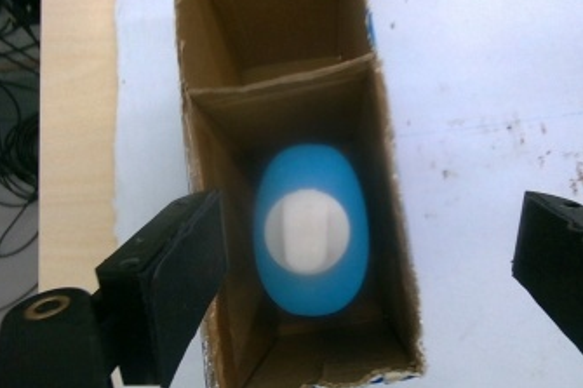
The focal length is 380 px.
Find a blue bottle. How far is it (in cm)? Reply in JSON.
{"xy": [312, 228], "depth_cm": 14.0}
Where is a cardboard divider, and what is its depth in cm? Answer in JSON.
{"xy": [281, 80], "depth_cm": 18.8}
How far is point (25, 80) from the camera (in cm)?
96.6
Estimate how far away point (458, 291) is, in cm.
32.5
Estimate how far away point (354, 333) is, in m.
0.276
